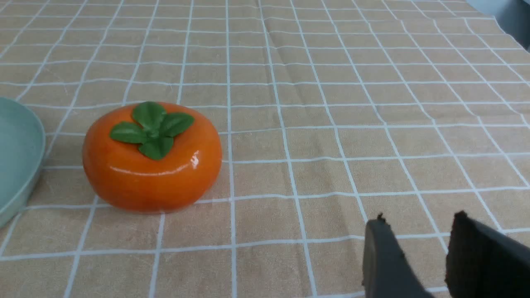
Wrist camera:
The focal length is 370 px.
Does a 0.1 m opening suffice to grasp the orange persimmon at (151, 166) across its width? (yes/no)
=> Yes
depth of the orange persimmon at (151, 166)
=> 22.8 cm
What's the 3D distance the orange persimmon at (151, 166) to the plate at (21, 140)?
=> 14.9 cm
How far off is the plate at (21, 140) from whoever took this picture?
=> 30.2 cm
